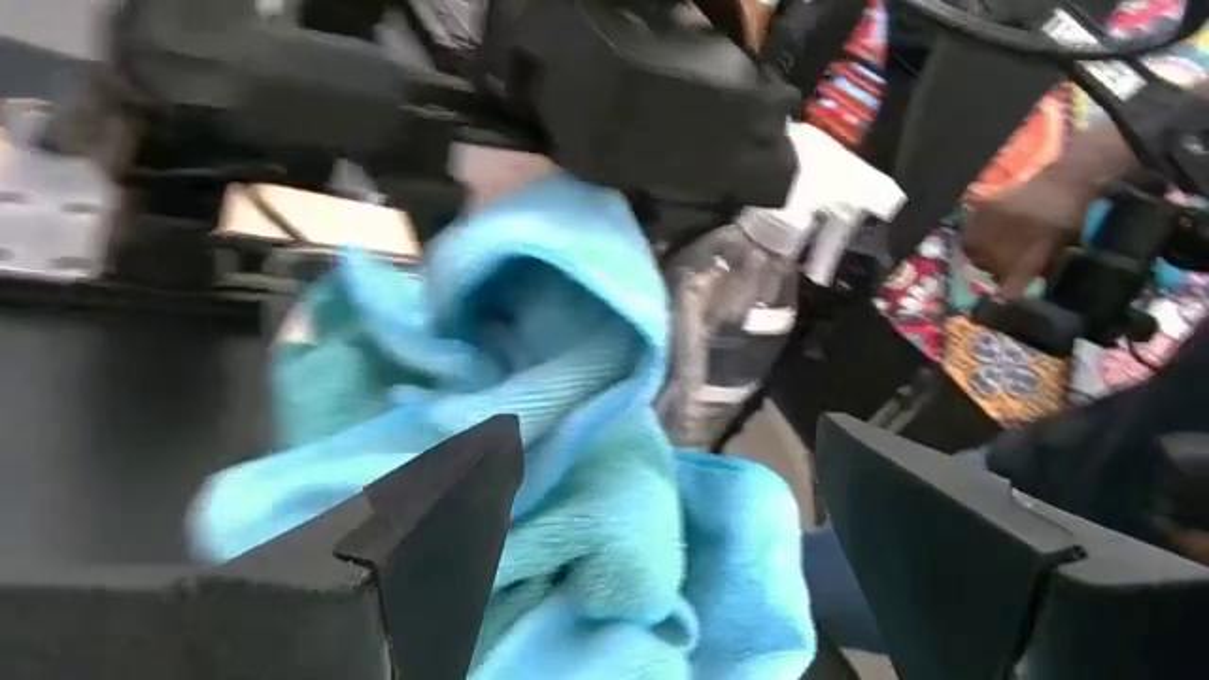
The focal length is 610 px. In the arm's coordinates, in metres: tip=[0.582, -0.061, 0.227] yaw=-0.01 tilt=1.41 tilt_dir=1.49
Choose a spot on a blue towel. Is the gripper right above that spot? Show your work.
Blue towel: at (652, 586)
Spot straight below the gripper: below the image
Offset right in the image ≈ 0.040 m
Offset up in the image ≈ 0.040 m
Image right, in the arm's axes = (cos(yaw), sin(yaw)) = (cos(-0.01), sin(-0.01)) = (1.000, -0.010)
Image up, in the arm's axes = (-sin(yaw), cos(yaw)) = (0.010, 1.000)
Move = offset right * image right + offset up * image up = 0.040 * (1.000, -0.010) + 0.040 * (0.010, 1.000) = (0.040, 0.040) m
New position = tip + move = (0.582, -0.061) + (0.040, 0.040) = (0.622, -0.021) m
Distance to move = sqrt(0.040^2 + 0.040^2) = 0.057 m
Lined up (within 0.02 m)? 0.057 >= 0.02, so no
